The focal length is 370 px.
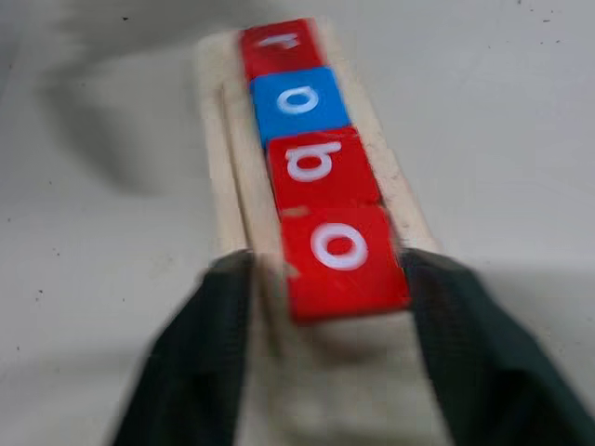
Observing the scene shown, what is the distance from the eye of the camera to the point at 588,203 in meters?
0.116

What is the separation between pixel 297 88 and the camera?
13.7 centimetres

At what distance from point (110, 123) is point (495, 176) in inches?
5.82

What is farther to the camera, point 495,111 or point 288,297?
point 495,111

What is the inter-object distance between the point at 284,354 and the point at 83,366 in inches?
2.28

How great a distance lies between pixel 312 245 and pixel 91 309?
0.070m

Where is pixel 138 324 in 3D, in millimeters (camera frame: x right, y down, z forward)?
(-45, 30, 107)

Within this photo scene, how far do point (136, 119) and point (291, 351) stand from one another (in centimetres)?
11.1

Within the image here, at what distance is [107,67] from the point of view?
0.167 m

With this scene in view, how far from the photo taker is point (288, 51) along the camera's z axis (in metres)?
0.148

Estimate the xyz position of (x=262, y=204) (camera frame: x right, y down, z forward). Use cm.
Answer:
(-1.0, -0.6, 11.9)

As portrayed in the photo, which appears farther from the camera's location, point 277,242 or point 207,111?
point 207,111

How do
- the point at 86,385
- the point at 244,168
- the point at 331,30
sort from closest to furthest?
the point at 86,385, the point at 244,168, the point at 331,30

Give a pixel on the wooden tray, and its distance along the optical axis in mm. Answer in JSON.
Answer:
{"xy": [216, 111], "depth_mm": 144}

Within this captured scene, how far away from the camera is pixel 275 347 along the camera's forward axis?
0.329 feet

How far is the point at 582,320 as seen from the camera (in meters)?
0.099

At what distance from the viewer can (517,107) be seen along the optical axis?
138 mm

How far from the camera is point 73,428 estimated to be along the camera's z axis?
0.095 meters
